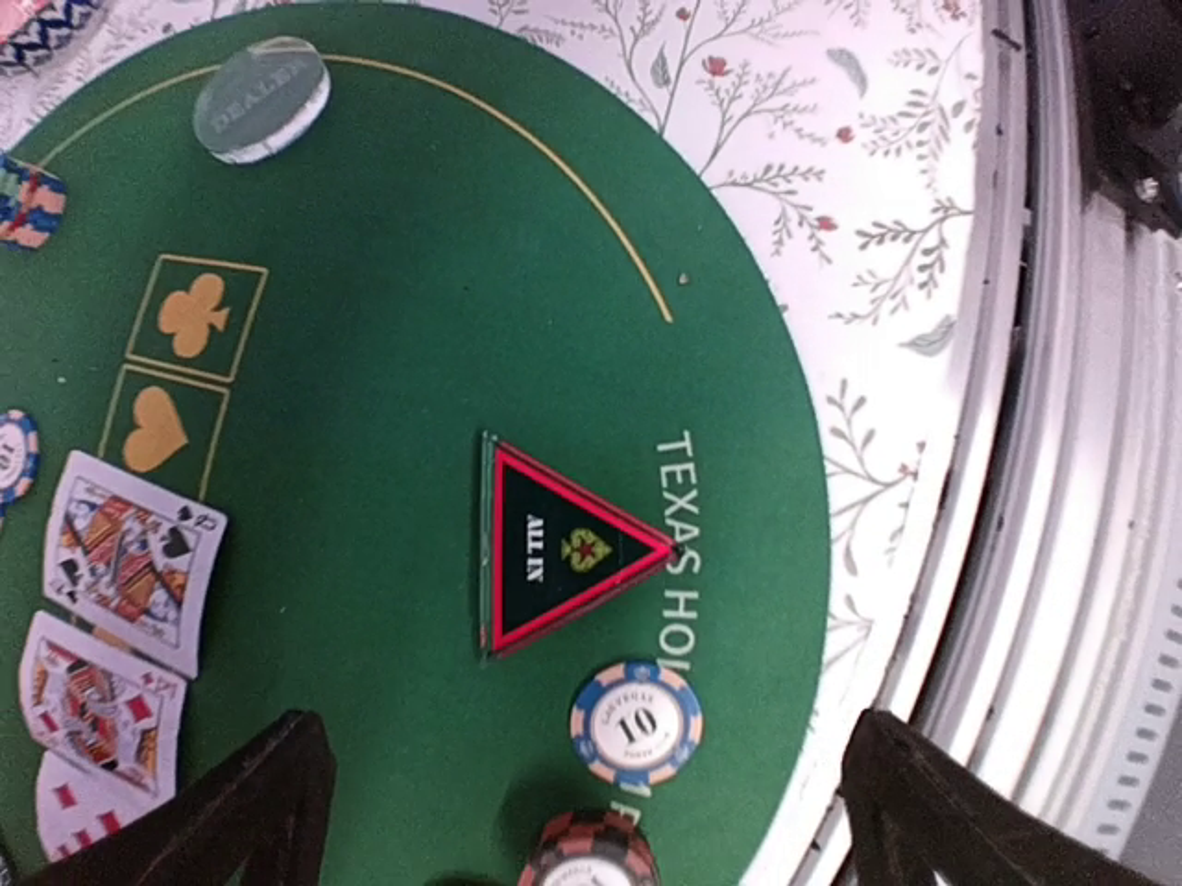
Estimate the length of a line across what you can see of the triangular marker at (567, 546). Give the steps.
Physical size ≈ 5.8 cm
Edges: (483, 545), (676, 548)
Size in the image = √((676 − 483)² + (548 − 545)²) = 193 px
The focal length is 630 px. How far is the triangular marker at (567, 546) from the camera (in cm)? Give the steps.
Depth = focal length × physical size / size in the image = 630 × 5.8 / 193 = 18.9 cm
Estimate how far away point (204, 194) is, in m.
0.206
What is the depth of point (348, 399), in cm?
19.3
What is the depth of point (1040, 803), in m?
0.170
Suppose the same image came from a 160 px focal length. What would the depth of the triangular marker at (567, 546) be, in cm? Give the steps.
Depth = focal length × physical size / size in the image = 160 × 5.8 / 193 = 4.8 cm
